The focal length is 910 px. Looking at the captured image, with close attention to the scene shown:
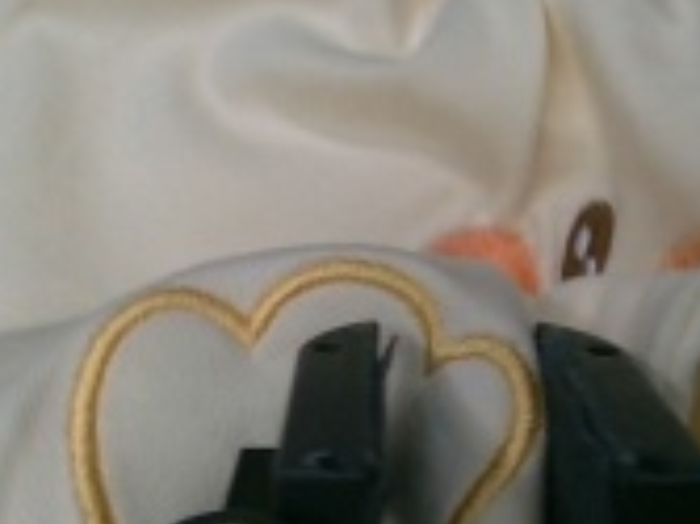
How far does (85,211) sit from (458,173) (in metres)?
0.079

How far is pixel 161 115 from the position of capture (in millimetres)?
196

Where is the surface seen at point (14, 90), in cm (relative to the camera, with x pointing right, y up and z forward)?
(-7.4, 3.8, 20.6)

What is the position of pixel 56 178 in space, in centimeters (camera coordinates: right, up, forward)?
(-6.2, 1.8, 19.6)

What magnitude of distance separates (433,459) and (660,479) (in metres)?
0.027

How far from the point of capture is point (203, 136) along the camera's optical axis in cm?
19.0

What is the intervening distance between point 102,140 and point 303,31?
0.050 metres

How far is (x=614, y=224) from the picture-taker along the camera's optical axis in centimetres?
14.1

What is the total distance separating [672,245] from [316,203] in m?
0.070

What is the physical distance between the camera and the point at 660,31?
0.146m

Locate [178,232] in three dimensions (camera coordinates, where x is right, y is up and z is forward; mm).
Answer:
(-34, 6, 184)

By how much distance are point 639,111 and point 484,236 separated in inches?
1.40

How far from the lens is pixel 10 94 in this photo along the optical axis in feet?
0.677

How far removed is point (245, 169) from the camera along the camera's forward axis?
183 millimetres

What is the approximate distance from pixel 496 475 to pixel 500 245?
0.073 meters

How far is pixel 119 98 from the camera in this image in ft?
0.660

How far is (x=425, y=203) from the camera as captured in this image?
0.545ft

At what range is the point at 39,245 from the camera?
7.40 inches

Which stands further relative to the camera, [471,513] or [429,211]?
[429,211]

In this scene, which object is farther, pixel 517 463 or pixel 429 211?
pixel 429 211
